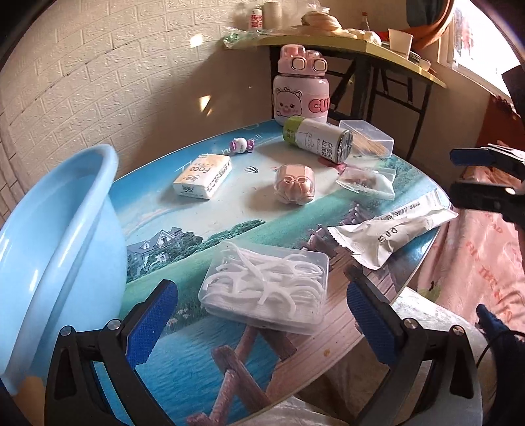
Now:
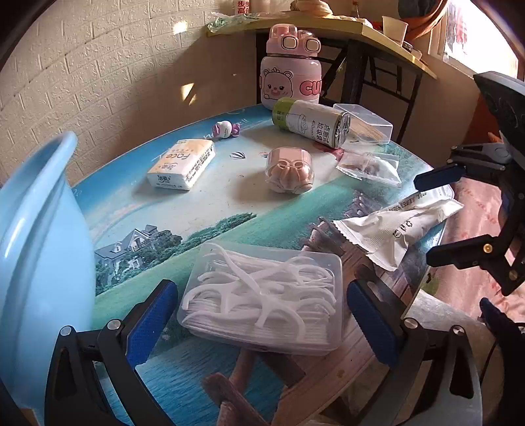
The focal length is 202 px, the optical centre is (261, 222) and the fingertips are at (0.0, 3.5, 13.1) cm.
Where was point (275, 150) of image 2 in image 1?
[283, 167]
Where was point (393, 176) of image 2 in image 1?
[388, 188]
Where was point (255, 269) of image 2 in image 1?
[260, 263]
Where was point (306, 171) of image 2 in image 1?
[308, 185]
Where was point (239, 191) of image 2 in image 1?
[251, 201]
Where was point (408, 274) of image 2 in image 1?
[393, 274]
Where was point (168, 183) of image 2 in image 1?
[191, 192]
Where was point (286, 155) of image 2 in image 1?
[291, 171]
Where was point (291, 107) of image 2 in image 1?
[299, 126]
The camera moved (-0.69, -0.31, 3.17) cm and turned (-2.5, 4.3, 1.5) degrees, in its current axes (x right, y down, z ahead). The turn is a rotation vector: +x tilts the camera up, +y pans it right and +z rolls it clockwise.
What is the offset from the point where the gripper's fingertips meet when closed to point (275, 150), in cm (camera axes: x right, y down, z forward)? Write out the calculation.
Match in image 1: (283, 167)
Lens distortion: small
Without the rotation = (283, 167) rotated by (2.5, -4.3, -1.5) degrees = (266, 157)
Disparity in x = 266 - 275 = -9 px, too small to triangulate
Estimated depth ≈ 16.7 cm
Right of the camera ≈ 1.2 cm
Down from the camera ≈ -6.2 cm
Offset = (right, down, depth) - fingertips = (1.2, -6.2, 16.7) - (0.0, 3.5, 13.1) = (1.2, -9.7, 3.6) cm
Would the fingertips close on that exact spot? no
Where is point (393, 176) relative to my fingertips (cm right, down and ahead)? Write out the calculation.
Match in image 1: (388, 188)
Lens distortion: too large to triangulate
Estimated depth ≈ 16.5 cm
Right of the camera ≈ 13.0 cm
Down from the camera ≈ -4.6 cm
Offset = (right, down, depth) - fingertips = (13.0, -4.6, 16.5) - (0.0, 3.5, 13.1) = (13.0, -8.1, 3.4) cm
Would the fingertips close on that exact spot? no
